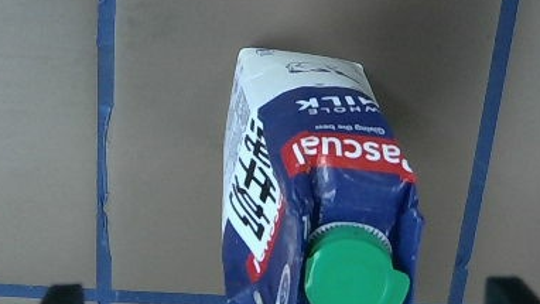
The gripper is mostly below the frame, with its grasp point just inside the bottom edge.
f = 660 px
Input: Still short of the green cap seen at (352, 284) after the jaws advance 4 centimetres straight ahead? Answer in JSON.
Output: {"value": true}
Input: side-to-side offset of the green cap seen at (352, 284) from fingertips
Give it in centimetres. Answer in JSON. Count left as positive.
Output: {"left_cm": -2.8}
